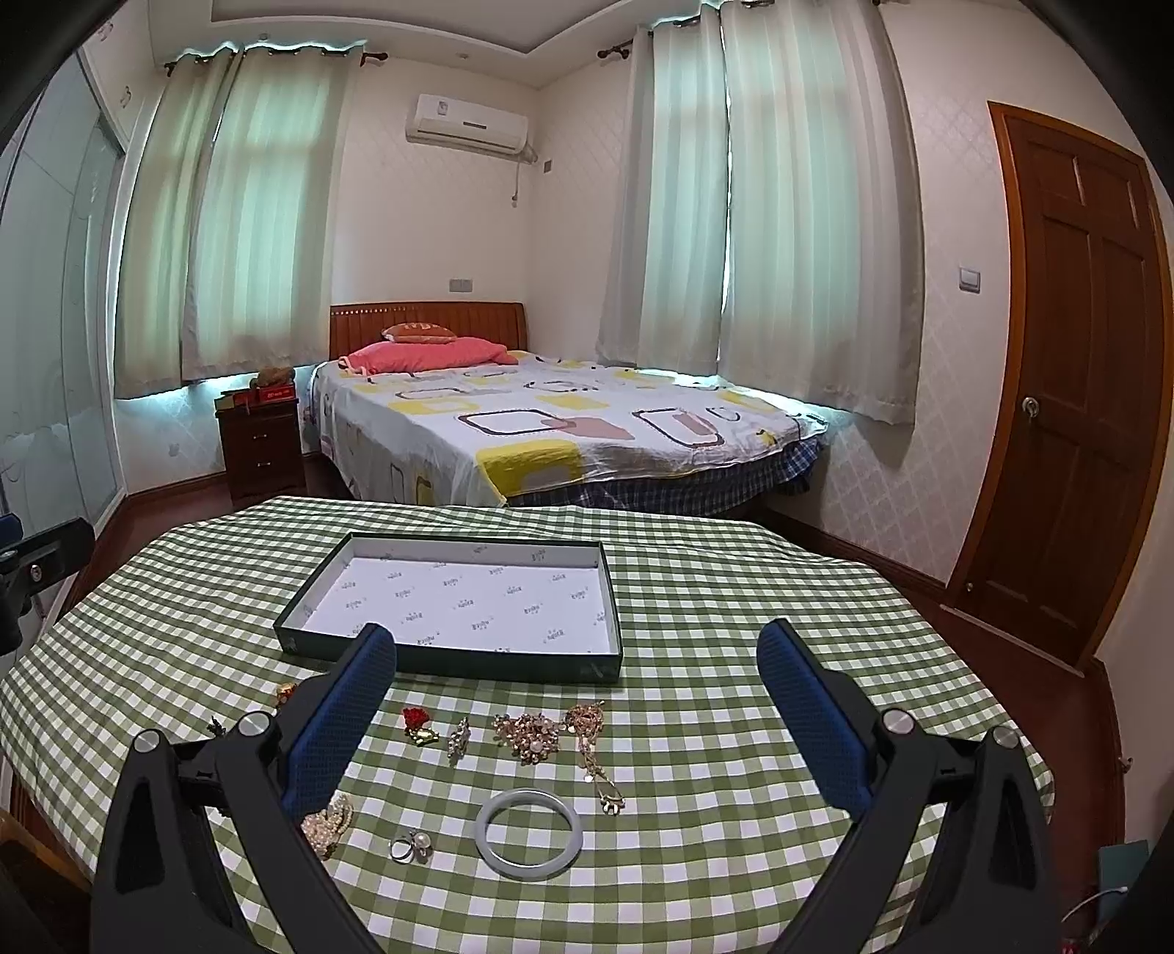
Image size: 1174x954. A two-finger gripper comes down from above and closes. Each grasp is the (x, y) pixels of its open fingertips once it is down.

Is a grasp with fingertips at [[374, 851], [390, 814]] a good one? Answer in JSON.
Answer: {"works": false, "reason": "misses"}

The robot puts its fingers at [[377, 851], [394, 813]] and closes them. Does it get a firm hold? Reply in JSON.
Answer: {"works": false, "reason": "misses"}

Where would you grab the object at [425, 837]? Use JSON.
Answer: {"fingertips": [[413, 863], [426, 823]]}

